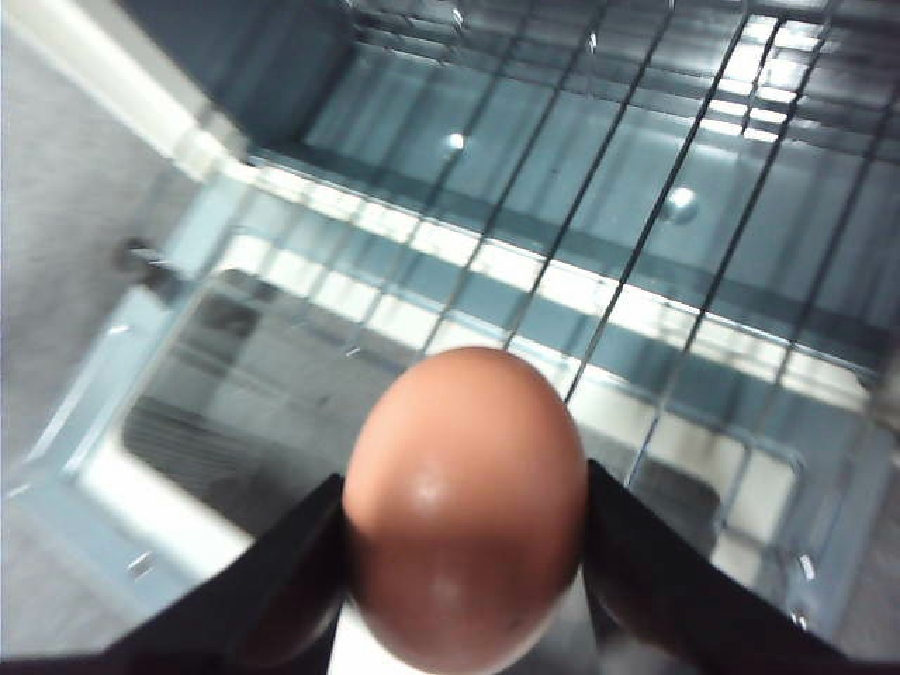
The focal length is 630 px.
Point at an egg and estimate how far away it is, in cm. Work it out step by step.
Pixel: (467, 484)
Endpoints: (343, 510), (584, 510)
Span in the image = 584 - 343 = 241 px
Actual span ~ 3.8 cm
Depth = focal length * actual span / span in the image = 630 * 3.8 / 241 = 9.9 cm
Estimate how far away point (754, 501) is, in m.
0.207
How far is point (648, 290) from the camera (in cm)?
23.0
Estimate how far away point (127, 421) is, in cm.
31.0
